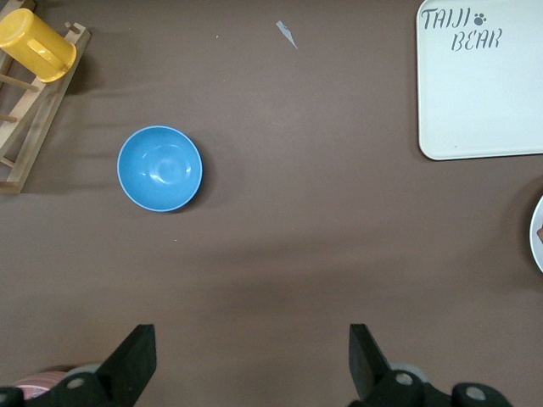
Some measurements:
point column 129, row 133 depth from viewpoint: 55.7cm
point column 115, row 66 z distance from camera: 54.6cm
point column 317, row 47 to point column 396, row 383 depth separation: 43.9cm
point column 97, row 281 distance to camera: 58.3cm
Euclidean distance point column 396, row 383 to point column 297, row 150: 48.0cm
